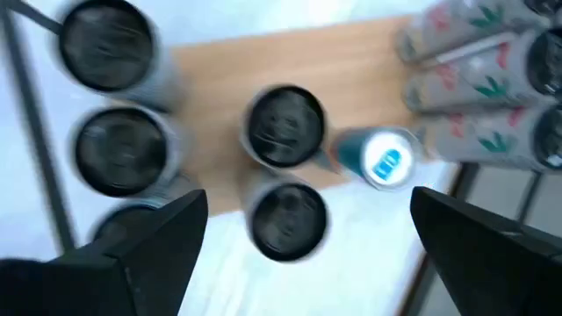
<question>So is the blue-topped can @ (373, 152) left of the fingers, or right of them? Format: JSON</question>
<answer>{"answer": "right"}</answer>
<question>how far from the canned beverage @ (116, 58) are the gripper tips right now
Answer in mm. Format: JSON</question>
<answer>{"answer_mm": 142}</answer>
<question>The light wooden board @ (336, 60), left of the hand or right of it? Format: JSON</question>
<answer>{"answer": "right"}</answer>
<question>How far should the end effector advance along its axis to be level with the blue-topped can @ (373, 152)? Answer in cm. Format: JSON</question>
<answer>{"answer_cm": 11.6}</answer>
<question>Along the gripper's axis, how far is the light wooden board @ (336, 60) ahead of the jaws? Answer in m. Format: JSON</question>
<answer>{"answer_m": 0.274}</answer>
